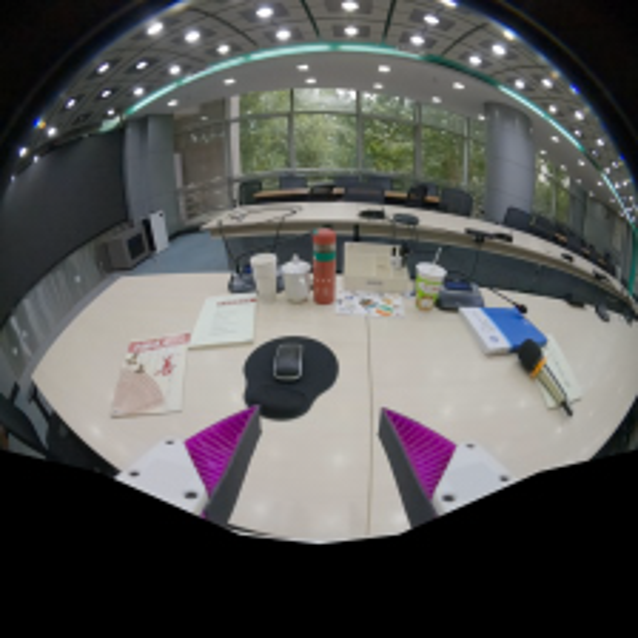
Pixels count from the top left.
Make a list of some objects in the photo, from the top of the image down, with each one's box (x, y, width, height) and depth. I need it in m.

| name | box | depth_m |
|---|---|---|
| red thermos bottle | [313, 228, 23, 77] | 0.660 |
| beige box | [345, 242, 65, 51] | 0.846 |
| white lidded mug | [282, 253, 28, 49] | 0.714 |
| white lidded mug | [251, 253, 25, 49] | 0.705 |
| white paper cup | [416, 262, 31, 48] | 0.653 |
| colorful sticker sheet | [336, 291, 68, 28] | 0.771 |
| white paper booklet | [188, 293, 68, 54] | 0.687 |
| blue book | [459, 308, 88, 45] | 0.600 |
| red and white magazine | [111, 333, 80, 83] | 0.517 |
| black mouse pad | [245, 336, 94, 83] | 0.453 |

